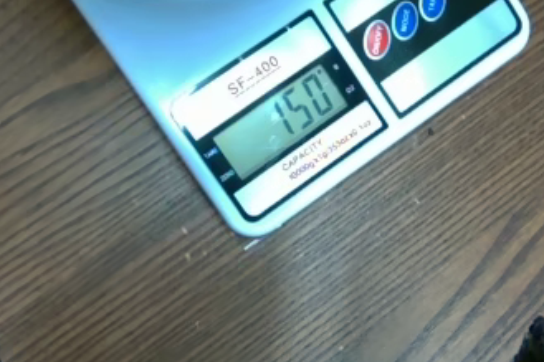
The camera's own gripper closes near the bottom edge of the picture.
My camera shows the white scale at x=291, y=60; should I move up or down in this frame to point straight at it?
up

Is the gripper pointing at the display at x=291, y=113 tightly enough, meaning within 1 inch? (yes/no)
Yes.

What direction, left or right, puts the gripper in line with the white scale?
right

